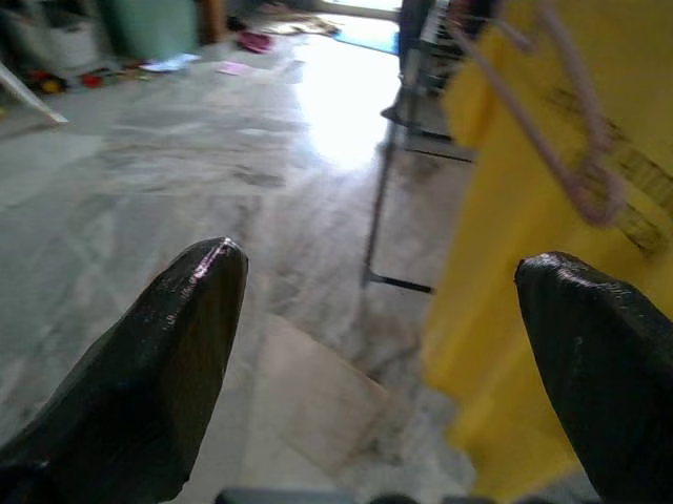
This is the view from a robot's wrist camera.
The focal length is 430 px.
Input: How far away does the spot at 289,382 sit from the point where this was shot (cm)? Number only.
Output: 88.0
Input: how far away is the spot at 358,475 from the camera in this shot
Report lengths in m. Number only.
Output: 0.773
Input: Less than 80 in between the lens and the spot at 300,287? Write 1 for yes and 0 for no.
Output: 1
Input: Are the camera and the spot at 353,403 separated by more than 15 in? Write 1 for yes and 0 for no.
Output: 1
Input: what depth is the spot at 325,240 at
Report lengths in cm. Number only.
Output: 119.0
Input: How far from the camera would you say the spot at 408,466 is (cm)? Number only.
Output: 79.0
